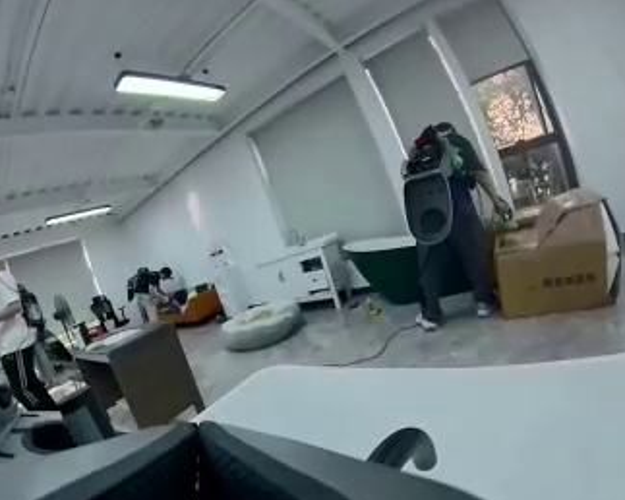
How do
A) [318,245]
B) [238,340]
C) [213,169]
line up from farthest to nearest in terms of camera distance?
[213,169] > [318,245] > [238,340]

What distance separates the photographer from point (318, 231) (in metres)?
3.949

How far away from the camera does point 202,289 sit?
477.8 centimetres

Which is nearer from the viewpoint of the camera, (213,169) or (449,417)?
(449,417)

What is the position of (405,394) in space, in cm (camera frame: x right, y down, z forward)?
(27.3, 38.1, 78.3)

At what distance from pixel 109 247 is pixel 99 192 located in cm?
138.9

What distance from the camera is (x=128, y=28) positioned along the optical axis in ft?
5.386

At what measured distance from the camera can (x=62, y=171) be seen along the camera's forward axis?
2879 millimetres

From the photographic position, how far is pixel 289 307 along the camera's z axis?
3.221 m

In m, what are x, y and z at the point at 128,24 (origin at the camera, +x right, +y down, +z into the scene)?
(-1.170, -1.729, 1.607)

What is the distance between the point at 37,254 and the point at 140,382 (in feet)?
13.223

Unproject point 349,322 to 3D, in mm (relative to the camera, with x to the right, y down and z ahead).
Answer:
(378, 702, 2948)

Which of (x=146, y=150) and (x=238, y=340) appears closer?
(x=238, y=340)

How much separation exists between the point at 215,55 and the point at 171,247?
3510 millimetres

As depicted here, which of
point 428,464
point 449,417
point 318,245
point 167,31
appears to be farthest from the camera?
point 318,245

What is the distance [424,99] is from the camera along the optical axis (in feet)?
10.465

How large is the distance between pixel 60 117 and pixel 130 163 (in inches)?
74.93

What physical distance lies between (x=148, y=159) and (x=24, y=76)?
2708mm

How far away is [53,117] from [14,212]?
1919 millimetres

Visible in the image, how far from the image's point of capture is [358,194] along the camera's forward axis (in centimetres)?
365.8

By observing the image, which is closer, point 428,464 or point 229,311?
point 428,464

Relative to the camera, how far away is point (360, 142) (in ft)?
11.562

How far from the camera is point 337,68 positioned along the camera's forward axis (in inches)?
130.85
